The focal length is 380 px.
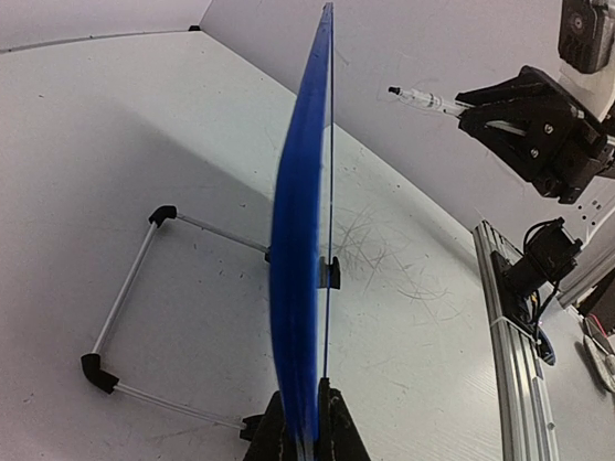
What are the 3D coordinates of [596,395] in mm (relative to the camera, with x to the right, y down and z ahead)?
(578, 341, 552)

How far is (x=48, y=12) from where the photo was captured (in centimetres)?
35.6

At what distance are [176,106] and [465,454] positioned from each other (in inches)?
19.66

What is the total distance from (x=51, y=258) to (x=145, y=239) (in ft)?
0.254

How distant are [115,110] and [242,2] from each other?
47.7 centimetres

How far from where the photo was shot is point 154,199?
0.307 m

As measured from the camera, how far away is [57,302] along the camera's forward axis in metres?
0.197

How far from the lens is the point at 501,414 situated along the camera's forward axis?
14.15 inches

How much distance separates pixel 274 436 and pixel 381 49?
714mm

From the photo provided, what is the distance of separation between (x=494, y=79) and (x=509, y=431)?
0.594 metres

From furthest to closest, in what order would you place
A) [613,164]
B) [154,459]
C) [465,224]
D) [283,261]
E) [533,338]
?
[465,224] → [533,338] → [613,164] → [154,459] → [283,261]

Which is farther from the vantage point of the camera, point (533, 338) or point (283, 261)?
point (533, 338)

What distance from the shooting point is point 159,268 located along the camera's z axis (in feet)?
0.867

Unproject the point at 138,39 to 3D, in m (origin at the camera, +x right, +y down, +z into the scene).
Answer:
(-0.273, -0.304, 0.507)

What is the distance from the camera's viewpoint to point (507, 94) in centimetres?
22.1

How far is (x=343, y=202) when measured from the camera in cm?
49.5

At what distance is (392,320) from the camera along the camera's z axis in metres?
0.375

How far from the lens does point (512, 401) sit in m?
0.369

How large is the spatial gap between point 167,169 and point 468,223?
0.636m

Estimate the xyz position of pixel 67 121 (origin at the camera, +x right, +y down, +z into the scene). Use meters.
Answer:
(-0.233, -0.103, 0.303)

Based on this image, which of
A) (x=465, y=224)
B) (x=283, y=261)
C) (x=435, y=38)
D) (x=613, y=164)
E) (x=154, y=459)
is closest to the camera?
(x=283, y=261)

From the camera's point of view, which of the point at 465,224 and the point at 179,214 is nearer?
the point at 179,214
